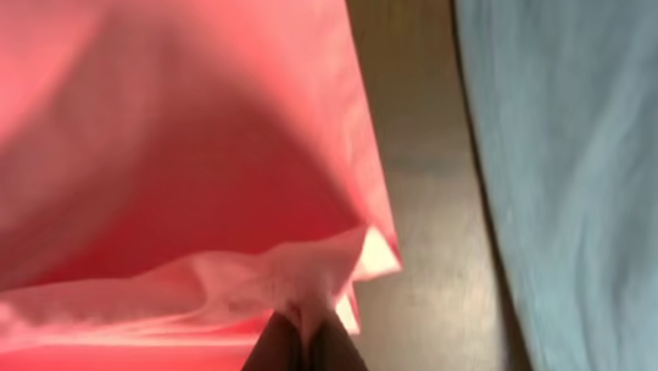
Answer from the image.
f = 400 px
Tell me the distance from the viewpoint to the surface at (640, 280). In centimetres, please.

The camera is 20.5 centimetres from the surface at (640, 280).

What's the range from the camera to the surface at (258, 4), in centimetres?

The camera is 17.2 centimetres from the surface at (258, 4).

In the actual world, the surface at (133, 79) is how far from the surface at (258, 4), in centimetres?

The distance is about 6.9 centimetres.

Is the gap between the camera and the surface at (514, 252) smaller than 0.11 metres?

No.

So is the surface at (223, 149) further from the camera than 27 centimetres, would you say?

No.

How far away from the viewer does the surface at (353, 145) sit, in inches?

Roughly 7.7 inches.

